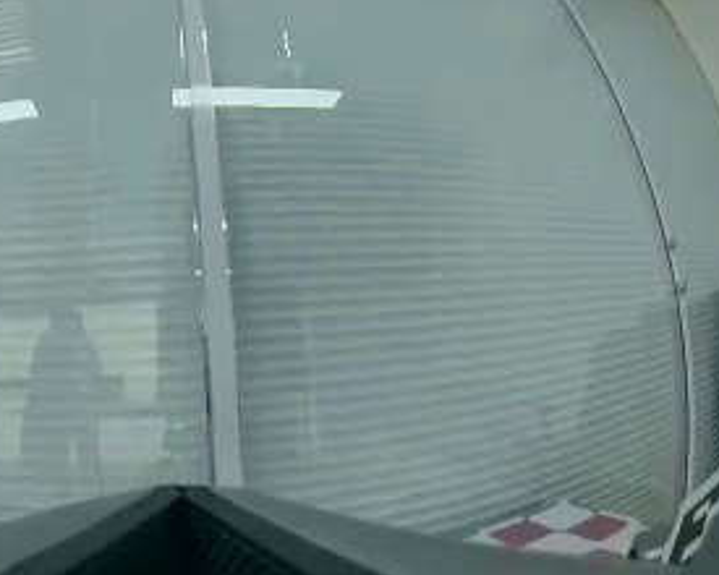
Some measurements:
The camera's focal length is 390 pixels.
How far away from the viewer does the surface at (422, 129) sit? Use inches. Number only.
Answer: 27.3
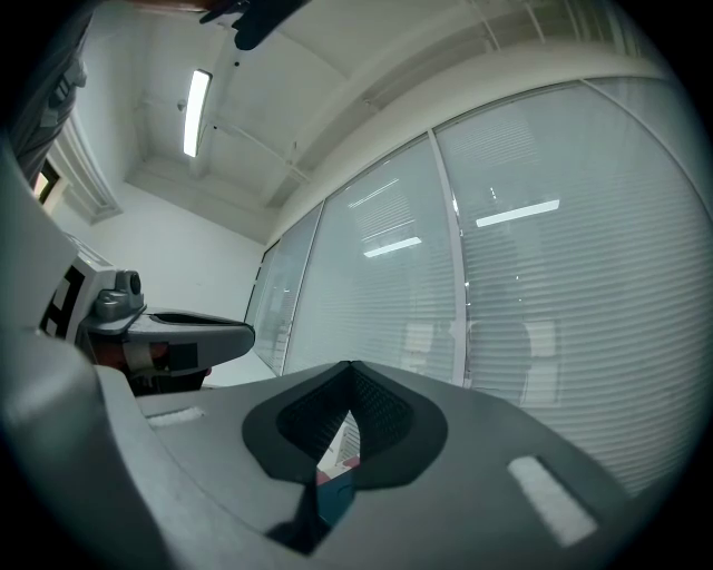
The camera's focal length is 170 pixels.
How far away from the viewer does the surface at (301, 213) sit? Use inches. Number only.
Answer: 74.9
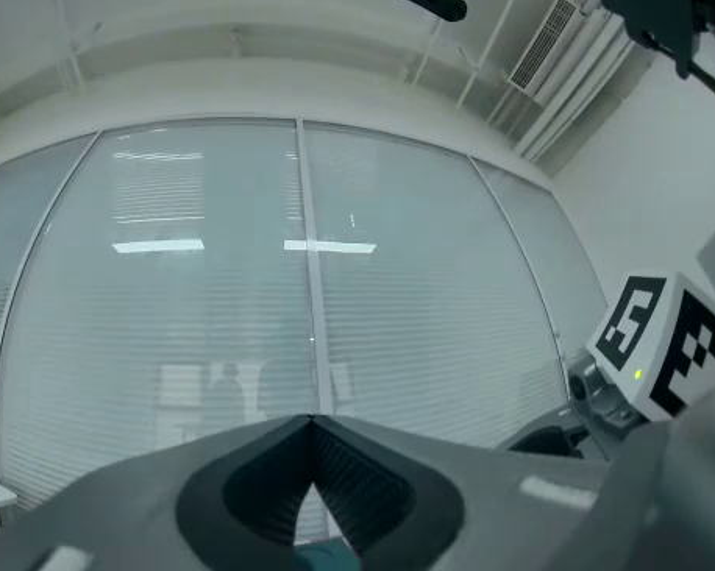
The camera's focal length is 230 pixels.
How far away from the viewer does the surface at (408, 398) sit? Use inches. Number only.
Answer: 24.0
